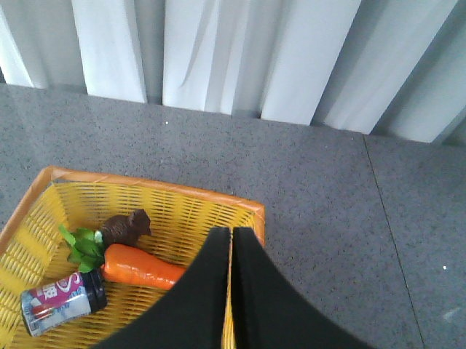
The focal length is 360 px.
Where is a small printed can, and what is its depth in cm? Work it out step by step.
Location: (76, 296)
Opposite edges: (56, 281), (70, 319)
Apparent span = √((70 − 56)² + (319 − 281)²) = 40 px
Real span ≈ 4.2 cm
Depth = focal length × real span / apparent span = 360 × 4.2 / 40 = 37.8 cm
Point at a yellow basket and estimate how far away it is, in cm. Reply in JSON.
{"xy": [75, 199], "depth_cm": 46.0}
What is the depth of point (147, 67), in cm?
60.4
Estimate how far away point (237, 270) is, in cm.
8.7
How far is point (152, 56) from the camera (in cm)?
59.2
